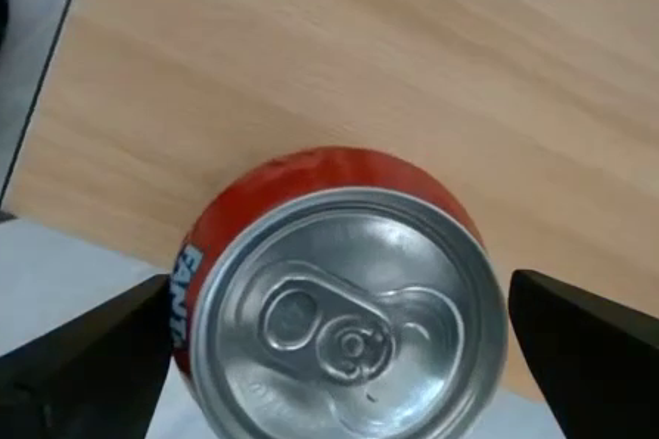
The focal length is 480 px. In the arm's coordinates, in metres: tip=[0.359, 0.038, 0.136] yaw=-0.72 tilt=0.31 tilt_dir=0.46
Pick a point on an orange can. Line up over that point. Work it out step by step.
Orange can: at (339, 323)
Going straight down, the gripper lands at: (342, 302)
Gap right in the image ≈ -0.005 m
Gap up in the image ≈ 0.001 m
Image right, in the arm's axes = (cos(yaw), sin(yaw)) = (cos(-0.72), sin(-0.72)) = (0.752, -0.659)
Image up, in the arm's axes = (-sin(yaw), cos(yaw)) = (0.659, 0.752)
Move = gap right × image right + gap up × image up = -0.005 × (0.752, -0.659) + 0.001 × (0.659, 0.752) = (-0.003, 0.004) m
Target = tip + move = (0.359, 0.038) + (-0.003, 0.004) = (0.356, 0.042) m
Distance to move = √((-0.003)² + 0.004²) = 0.005 m
Lined up to begin with (within 0.02 m)? 0.005 < 0.02, so yes
